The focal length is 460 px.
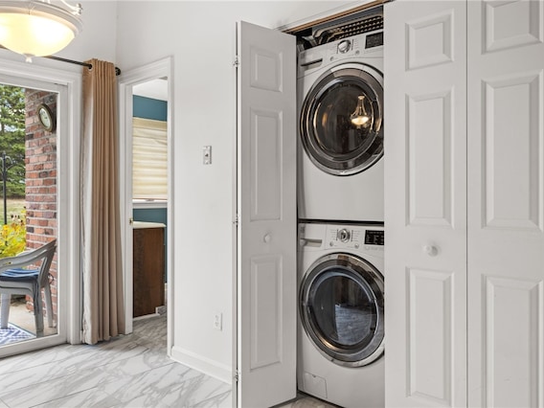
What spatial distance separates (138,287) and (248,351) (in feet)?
7.48

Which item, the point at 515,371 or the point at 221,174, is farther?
the point at 221,174

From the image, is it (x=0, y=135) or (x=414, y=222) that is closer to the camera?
(x=414, y=222)

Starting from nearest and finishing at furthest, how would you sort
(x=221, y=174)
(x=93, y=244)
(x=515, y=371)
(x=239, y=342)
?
(x=515, y=371), (x=239, y=342), (x=221, y=174), (x=93, y=244)

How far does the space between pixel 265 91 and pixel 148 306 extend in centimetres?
279

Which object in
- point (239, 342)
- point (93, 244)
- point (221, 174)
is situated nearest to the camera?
point (239, 342)

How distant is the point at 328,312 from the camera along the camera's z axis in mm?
2555

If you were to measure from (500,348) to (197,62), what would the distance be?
2.52 meters

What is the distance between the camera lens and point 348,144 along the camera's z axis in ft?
8.14

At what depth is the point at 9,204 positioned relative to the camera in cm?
342

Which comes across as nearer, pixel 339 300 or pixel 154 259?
pixel 339 300

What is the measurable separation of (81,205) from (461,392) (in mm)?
3030

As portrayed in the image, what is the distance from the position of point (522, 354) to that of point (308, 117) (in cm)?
157

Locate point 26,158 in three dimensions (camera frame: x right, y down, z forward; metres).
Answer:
(-1.91, -0.35, 3.54)

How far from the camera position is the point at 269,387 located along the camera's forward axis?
8.25 ft

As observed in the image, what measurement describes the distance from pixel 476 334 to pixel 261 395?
3.93ft

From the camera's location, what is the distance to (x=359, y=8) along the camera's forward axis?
2352 mm

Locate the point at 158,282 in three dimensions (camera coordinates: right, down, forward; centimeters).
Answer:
(-113, 78, 456)

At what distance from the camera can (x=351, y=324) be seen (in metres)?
2.46

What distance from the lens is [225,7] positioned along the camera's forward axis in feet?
9.94

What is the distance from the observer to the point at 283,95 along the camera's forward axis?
259 centimetres

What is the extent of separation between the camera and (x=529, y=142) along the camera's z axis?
5.68ft

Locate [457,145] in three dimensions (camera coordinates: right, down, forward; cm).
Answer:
(77, -24, 191)
